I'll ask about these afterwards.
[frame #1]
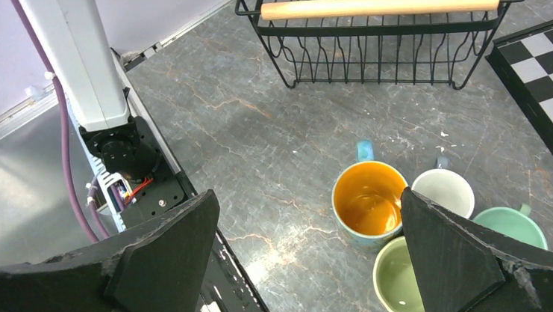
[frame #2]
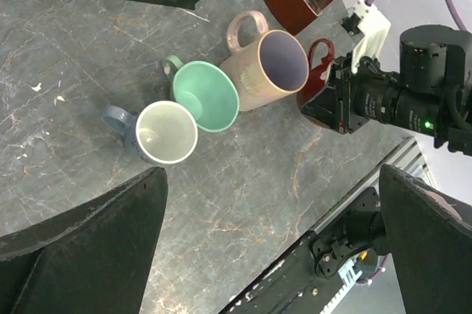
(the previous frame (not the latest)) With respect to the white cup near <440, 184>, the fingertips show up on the left side of the frame.
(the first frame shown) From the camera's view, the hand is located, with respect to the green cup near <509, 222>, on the left.
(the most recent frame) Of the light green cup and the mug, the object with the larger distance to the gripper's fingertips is the light green cup.
